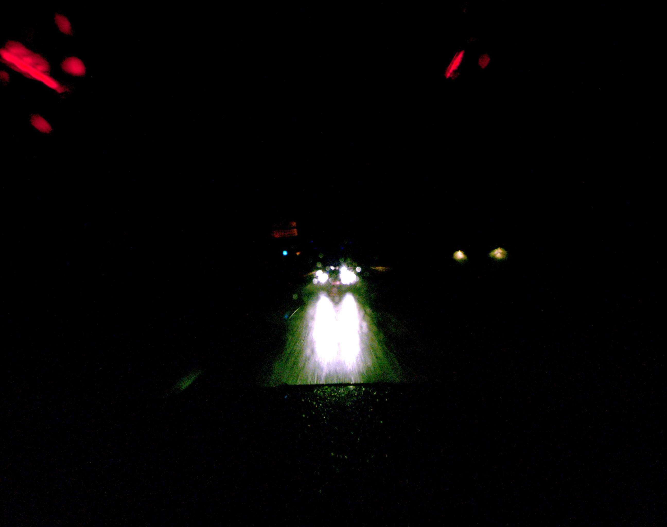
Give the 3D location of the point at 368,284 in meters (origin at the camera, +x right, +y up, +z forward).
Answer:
(2.58, -1.44, 17.90)

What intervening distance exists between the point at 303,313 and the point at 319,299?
3.18 m

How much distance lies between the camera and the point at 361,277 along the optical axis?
86.9 ft

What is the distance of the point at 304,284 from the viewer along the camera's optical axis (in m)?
19.1

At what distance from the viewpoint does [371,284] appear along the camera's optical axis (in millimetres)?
17725

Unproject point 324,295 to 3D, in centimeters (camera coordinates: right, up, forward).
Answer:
(-58, -164, 1315)

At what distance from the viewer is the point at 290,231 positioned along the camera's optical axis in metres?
16.8

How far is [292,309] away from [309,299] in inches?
97.4

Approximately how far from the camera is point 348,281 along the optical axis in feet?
48.0

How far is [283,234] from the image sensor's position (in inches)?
660

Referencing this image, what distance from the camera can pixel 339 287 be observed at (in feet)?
54.2

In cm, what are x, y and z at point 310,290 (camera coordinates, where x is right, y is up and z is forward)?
(-164, -161, 1568)

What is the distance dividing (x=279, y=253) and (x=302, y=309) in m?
46.1

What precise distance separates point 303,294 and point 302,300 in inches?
92.9

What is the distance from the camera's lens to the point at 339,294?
1287 cm

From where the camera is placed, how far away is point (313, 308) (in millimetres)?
9041
